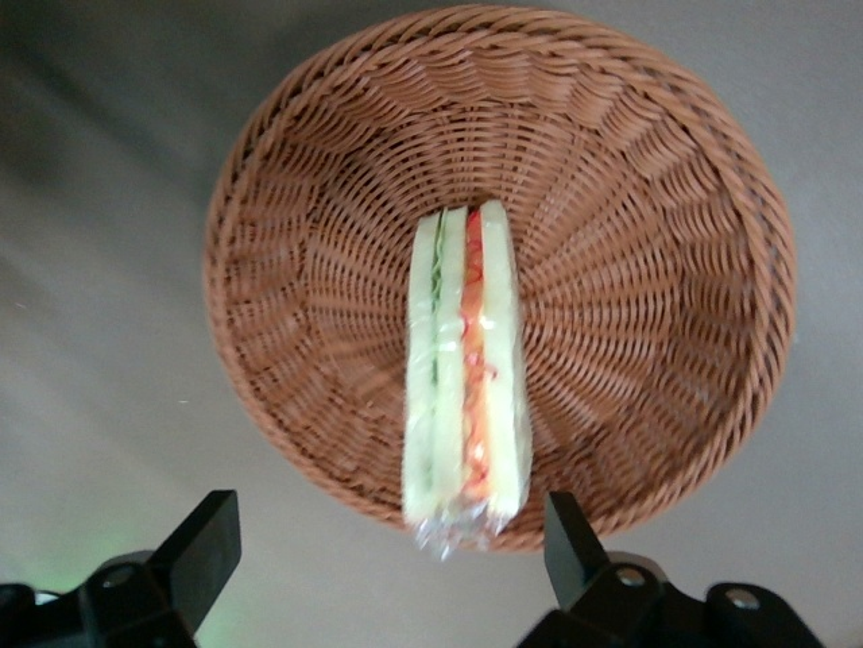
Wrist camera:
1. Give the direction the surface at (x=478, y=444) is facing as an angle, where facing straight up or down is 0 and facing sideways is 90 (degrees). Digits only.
43
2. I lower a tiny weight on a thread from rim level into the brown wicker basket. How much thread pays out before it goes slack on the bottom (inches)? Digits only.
1.6
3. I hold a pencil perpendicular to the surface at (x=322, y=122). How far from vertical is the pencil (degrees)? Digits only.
60
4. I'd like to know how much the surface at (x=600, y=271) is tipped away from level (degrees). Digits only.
3
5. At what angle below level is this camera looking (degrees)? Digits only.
62
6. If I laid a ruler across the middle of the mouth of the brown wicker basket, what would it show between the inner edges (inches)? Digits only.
10.8
